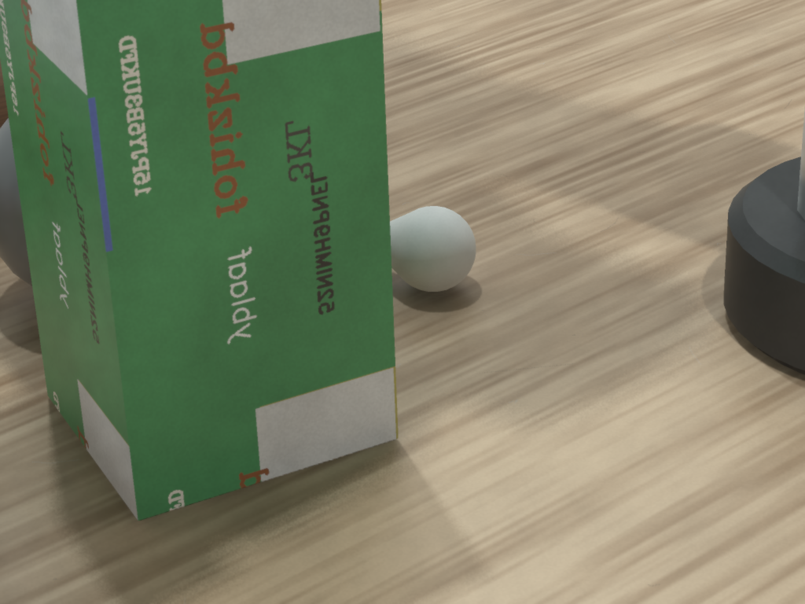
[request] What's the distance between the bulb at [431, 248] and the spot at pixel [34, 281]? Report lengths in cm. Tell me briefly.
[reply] About 12.1 cm apart.
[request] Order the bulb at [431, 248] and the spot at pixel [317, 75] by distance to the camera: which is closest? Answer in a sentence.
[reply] It's the spot at pixel [317, 75].
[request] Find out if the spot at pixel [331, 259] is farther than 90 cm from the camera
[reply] no
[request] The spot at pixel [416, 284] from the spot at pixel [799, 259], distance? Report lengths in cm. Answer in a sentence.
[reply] My estimate is 11.9 cm.
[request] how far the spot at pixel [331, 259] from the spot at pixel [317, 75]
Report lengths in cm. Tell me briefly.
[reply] Somewhere around 5.0 cm.
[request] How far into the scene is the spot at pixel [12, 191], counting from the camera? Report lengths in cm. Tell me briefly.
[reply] Maybe 56.0 cm.
